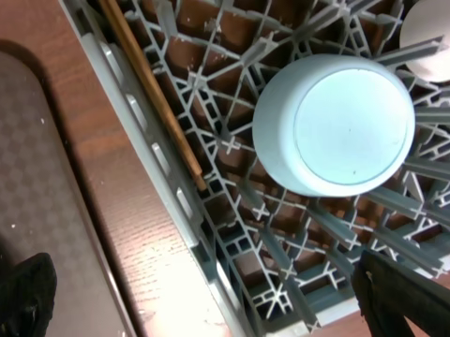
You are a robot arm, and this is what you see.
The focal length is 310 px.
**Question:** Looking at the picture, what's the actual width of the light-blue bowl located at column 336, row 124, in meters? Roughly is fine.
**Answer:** Looks like 0.11 meters.

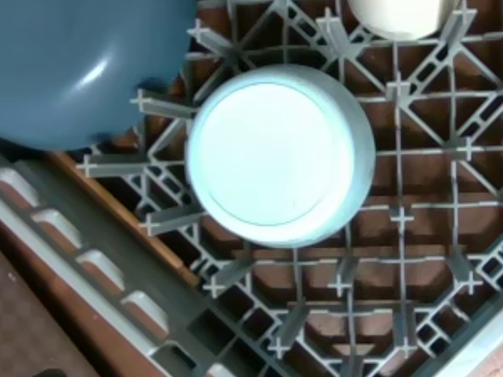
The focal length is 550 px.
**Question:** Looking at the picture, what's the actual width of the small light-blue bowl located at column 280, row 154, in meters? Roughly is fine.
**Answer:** Looks like 0.11 meters.

